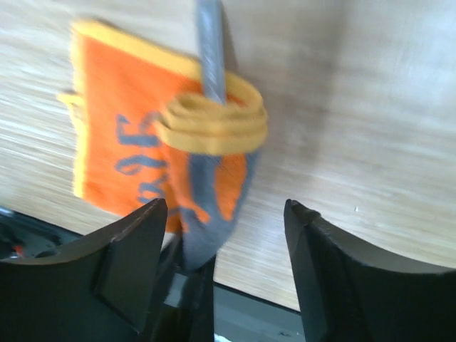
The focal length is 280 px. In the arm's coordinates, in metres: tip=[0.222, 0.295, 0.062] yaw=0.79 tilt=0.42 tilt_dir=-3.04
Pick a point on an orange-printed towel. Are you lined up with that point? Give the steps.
Orange-printed towel: pixel (208, 152)
Spot straight below the gripper: (232, 189)
Error right in the image ≈ -0.012 m
Error up in the image ≈ 0.023 m
Image right, in the arm's axes = (cos(yaw), sin(yaw)) = (cos(0.79), sin(0.79)) = (0.704, 0.710)
Image up, in the arm's axes = (-sin(yaw), cos(yaw)) = (-0.710, 0.704)
Move = error right × image right + error up × image up = -0.012 × (0.704, 0.710) + 0.023 × (-0.710, 0.704) = (-0.025, 0.008) m
Target = tip + move = (0.222, 0.295) + (-0.025, 0.008) = (0.197, 0.303) m
Distance to move = √((-0.025)² + 0.008²) = 0.026 m
Lined up (within 0.02 m)? 0.026 ≥ 0.02, so no
